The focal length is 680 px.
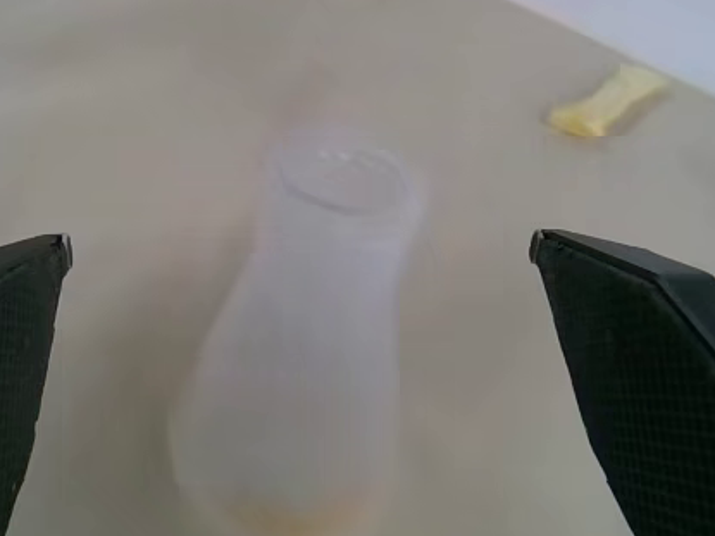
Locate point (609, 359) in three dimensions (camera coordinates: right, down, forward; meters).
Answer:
(0.030, 0.011, 0.087)

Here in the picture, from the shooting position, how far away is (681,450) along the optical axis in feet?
0.242

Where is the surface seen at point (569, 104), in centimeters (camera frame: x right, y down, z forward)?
(19.3, -15.1, 63.9)

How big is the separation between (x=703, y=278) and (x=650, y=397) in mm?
15

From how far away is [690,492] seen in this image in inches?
2.87

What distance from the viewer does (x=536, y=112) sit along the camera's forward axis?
23.88 inches

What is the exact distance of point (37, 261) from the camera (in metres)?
0.085

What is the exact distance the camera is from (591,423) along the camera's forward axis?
0.091m

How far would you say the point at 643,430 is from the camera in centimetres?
7.9

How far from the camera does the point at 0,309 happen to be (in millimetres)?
72

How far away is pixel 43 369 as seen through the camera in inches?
3.42

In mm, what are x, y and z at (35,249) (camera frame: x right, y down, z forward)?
(-44, -2, 88)

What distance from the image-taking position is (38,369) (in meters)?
0.084
